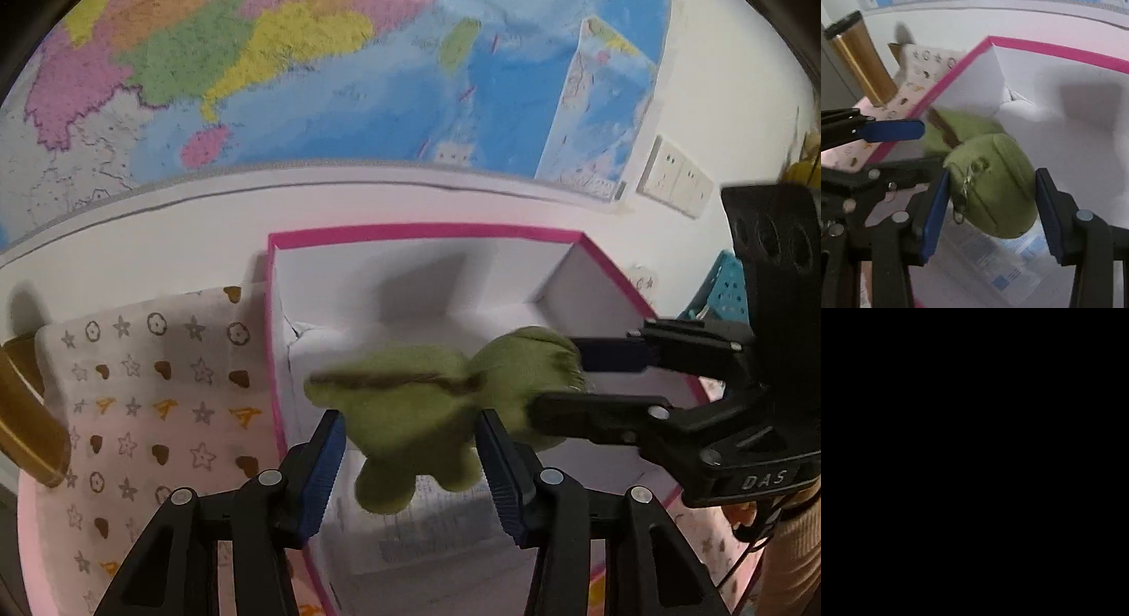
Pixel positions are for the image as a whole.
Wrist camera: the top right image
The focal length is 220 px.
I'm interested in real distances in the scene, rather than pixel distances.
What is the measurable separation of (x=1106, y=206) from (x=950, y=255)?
164mm

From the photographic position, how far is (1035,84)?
25.3cm

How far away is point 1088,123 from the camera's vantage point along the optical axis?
244mm

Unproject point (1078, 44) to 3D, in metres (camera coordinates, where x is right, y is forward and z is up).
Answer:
(0.110, 0.199, 0.115)

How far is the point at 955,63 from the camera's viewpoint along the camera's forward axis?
0.346 meters

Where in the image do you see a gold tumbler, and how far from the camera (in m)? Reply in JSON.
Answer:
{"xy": [862, 61], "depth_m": 0.350}

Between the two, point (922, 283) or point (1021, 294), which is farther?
point (922, 283)

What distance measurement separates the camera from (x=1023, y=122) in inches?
11.05

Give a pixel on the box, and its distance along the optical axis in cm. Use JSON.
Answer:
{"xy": [1119, 65], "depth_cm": 15.1}

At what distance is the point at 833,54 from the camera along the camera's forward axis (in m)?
1.075

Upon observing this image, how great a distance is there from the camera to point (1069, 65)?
19.2 cm

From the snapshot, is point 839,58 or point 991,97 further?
point 839,58

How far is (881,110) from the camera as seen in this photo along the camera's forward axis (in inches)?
16.60

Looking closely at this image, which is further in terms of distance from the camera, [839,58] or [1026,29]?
[839,58]

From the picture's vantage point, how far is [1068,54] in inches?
7.16

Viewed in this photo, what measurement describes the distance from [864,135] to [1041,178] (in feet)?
0.465

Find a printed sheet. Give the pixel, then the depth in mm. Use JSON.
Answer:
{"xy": [1000, 264], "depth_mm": 195}

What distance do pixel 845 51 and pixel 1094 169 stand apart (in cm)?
42.5

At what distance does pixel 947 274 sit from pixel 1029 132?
192 millimetres

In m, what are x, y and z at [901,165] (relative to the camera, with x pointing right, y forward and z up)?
(-0.045, 0.132, -0.008)
